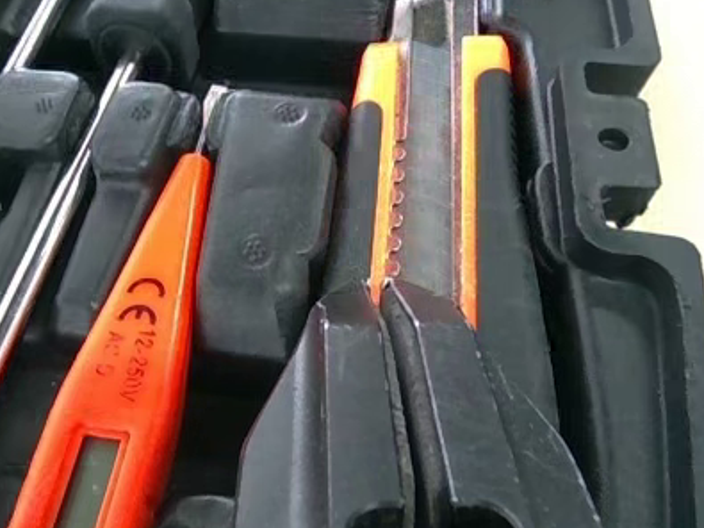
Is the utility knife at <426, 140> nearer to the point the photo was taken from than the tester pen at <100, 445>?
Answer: no
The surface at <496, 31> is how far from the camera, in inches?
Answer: 6 inches
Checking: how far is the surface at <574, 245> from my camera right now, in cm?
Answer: 11 centimeters
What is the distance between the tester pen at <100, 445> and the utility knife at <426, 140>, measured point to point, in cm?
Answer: 7 centimeters
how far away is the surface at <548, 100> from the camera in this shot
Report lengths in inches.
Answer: 5 inches
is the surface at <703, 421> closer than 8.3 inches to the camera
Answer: yes
